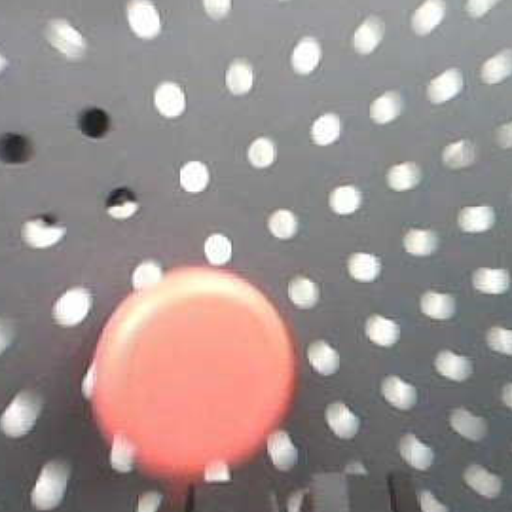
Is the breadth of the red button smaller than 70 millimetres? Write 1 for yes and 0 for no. 1
